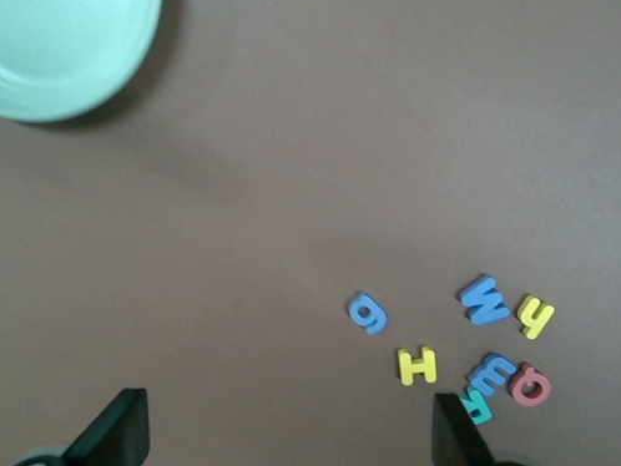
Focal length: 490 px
<question>What's the left-right separation from the fingertips to the green plate at (31,15)? (in cm) No need to be exact.</question>
<answer>20 centimeters to the left, approximately.</answer>
<question>Would the jaws have to travel up or down in the wrist-cam image to be aimed directly at the green plate at (31,15)?</question>
<answer>It's up.</answer>
<question>Give me the depth of the green plate at (31,15). (in cm) No need to be exact.</question>
<answer>Estimated at 34 centimeters.</answer>
